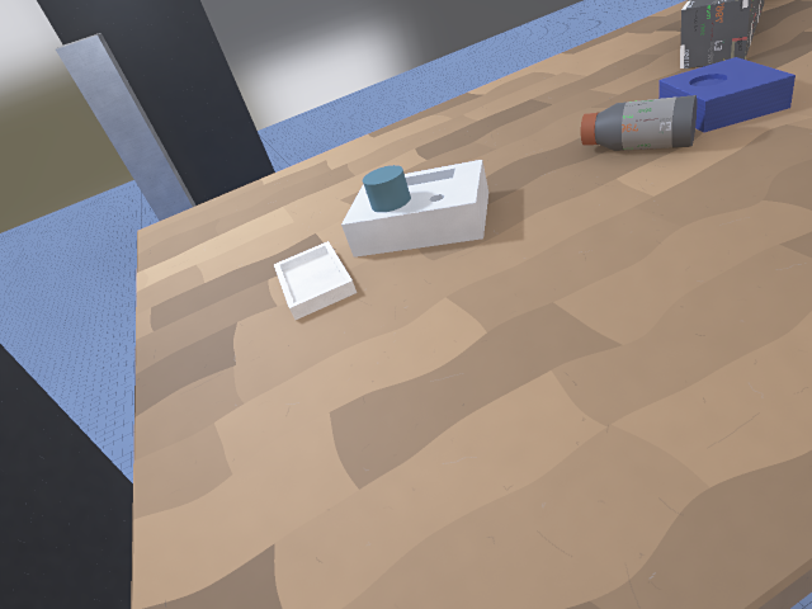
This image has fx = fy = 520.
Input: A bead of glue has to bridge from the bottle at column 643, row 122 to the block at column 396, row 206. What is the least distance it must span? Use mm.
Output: 101
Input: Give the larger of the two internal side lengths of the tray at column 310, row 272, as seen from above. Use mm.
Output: 76
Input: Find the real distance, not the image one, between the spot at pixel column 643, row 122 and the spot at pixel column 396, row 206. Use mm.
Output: 235
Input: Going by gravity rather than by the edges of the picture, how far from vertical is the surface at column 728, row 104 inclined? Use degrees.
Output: 0
